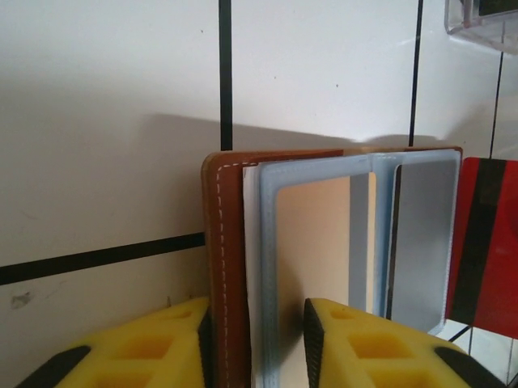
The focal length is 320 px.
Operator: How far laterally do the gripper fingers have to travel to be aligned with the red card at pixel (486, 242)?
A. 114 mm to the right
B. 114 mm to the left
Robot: A
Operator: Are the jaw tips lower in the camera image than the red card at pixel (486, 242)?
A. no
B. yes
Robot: B
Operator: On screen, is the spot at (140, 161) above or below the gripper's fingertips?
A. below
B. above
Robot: B
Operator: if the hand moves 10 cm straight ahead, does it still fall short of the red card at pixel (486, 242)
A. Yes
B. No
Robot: B
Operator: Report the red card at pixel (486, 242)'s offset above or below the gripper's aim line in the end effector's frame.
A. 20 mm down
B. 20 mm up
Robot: A
